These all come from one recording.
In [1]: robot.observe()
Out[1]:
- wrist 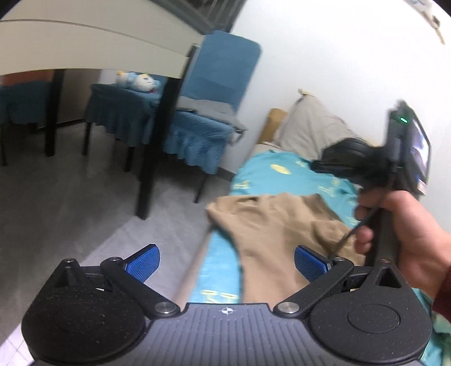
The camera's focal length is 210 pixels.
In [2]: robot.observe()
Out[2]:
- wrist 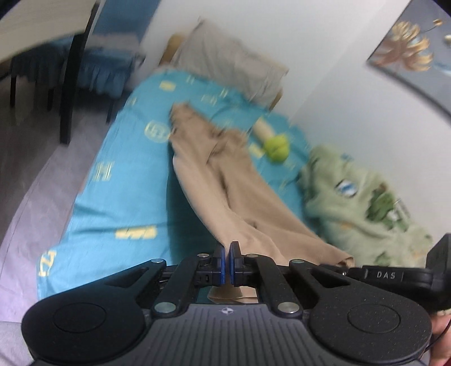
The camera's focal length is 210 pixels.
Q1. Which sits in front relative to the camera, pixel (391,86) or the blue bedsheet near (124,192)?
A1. The blue bedsheet near (124,192)

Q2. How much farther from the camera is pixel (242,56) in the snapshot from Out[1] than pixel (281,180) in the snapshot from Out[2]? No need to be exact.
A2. 0.30 metres

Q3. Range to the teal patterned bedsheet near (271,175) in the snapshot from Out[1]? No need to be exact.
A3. 0.63 metres

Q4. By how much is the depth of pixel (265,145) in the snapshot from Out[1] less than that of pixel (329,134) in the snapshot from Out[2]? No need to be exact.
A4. 0.21 metres

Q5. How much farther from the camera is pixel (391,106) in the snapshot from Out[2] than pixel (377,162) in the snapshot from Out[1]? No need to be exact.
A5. 0.65 metres

